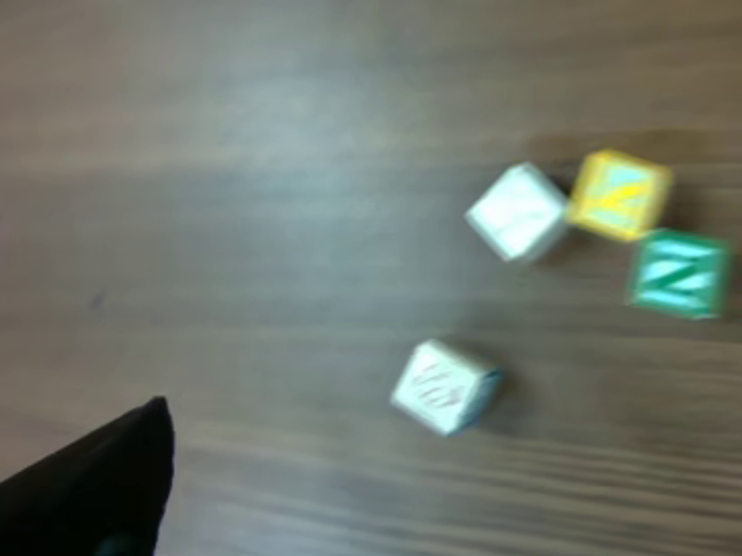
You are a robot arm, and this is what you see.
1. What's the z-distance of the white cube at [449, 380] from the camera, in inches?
11.0
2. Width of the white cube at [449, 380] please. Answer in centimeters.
3.6
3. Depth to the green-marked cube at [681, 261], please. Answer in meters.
0.256
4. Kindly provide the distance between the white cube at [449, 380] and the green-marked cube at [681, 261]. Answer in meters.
0.106
